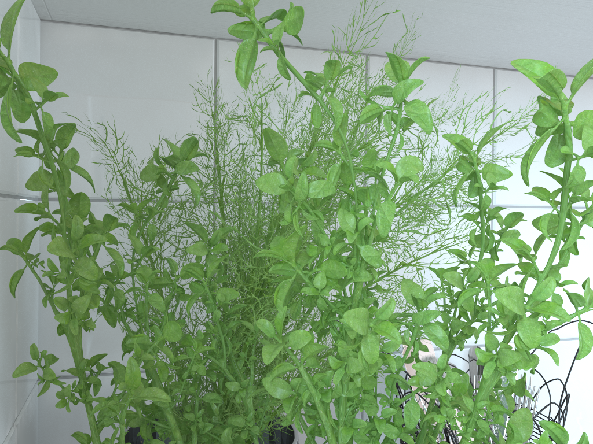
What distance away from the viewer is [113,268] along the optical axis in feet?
0.63

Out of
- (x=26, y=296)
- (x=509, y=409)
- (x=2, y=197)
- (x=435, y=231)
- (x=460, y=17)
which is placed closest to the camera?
(x=509, y=409)

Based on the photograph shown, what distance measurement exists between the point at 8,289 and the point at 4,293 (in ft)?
0.04

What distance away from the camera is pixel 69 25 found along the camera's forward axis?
0.53 meters

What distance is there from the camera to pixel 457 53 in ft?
2.06

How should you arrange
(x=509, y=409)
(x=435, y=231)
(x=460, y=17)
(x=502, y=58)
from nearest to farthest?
(x=509, y=409) < (x=435, y=231) < (x=460, y=17) < (x=502, y=58)

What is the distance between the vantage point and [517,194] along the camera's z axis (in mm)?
696

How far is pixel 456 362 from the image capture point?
0.67 m

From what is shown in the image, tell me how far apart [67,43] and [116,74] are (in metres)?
0.06

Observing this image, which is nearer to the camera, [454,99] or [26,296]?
[26,296]

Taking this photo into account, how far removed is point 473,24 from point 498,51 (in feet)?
0.35

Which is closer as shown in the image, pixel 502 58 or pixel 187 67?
pixel 187 67

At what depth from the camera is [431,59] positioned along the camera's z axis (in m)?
0.65

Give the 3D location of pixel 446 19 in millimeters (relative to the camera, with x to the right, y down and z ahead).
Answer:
(167, -199, 520)

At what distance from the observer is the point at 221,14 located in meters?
0.51

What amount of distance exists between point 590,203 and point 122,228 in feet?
2.10

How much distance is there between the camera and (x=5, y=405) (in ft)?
1.27

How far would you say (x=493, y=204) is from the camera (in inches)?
27.1

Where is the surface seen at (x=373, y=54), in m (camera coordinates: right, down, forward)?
(0.11, -0.20, 0.63)

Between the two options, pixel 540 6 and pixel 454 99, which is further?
pixel 454 99

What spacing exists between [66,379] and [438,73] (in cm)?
57

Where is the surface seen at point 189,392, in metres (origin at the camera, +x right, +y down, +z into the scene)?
(-0.04, 0.07, 0.20)

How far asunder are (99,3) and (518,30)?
1.41 ft
